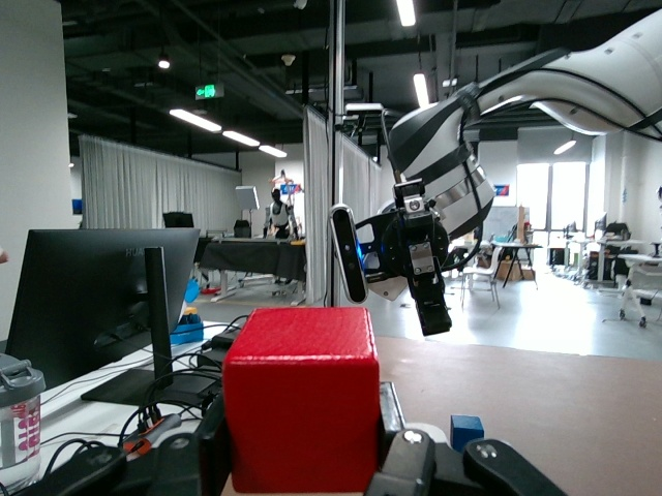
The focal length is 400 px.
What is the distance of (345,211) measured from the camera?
40.1cm

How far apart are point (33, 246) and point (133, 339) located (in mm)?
389

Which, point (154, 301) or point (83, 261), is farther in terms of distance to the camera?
point (154, 301)

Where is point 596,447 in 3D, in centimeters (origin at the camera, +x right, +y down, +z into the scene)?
(46.0, 34.3, 69.8)

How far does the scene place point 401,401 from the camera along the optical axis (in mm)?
875

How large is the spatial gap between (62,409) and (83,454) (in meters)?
0.901

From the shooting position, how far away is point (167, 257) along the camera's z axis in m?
1.045

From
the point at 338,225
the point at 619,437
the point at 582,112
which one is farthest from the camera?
the point at 619,437

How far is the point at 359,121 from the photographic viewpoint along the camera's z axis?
4.052 feet

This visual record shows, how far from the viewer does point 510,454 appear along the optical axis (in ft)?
0.347

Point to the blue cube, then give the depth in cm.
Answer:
(467,431), 63.3 cm

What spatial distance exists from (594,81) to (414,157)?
198 mm

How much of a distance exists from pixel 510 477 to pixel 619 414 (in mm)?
950

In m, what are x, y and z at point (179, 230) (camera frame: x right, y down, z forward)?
(-0.418, -0.059, 1.079)

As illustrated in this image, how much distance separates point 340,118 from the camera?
4.107 feet

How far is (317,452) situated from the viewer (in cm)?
12.8

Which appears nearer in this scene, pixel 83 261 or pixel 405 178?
pixel 405 178

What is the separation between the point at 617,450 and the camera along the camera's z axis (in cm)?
69.5
